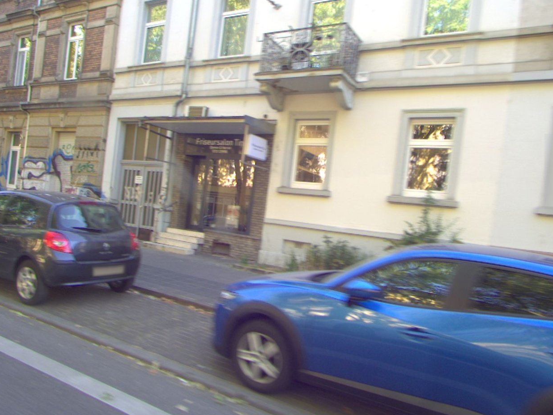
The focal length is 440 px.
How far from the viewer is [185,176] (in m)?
13.3

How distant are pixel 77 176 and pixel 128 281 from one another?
980cm

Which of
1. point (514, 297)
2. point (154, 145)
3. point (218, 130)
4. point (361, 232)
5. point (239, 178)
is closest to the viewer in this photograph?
point (514, 297)

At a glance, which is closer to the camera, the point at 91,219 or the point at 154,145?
the point at 91,219

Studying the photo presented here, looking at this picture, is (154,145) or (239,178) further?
(239,178)

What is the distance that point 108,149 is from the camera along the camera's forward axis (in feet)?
48.5

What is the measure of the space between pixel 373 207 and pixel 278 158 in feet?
9.39

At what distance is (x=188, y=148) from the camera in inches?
518

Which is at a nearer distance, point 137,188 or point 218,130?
point 218,130

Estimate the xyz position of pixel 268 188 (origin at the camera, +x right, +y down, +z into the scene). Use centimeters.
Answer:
(-21, -48, 1162)

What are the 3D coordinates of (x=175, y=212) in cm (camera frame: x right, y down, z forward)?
(-303, 15, 1322)

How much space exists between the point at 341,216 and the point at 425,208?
2.01m

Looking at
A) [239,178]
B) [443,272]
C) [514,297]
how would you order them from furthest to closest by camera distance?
[239,178] → [443,272] → [514,297]

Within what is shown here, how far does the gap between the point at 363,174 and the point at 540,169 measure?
3.55 metres

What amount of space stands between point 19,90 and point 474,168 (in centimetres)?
1741

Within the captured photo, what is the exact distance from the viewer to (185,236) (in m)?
12.7

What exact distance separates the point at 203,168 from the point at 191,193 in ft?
4.65

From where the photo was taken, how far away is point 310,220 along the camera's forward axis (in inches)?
432

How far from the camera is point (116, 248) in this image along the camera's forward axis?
6.57 metres

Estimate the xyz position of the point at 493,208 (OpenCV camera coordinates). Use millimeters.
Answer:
(4357, 34, 8889)

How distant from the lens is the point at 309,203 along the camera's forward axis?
36.1 ft

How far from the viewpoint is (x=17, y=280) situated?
6076mm

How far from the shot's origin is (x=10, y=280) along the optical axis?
6254mm
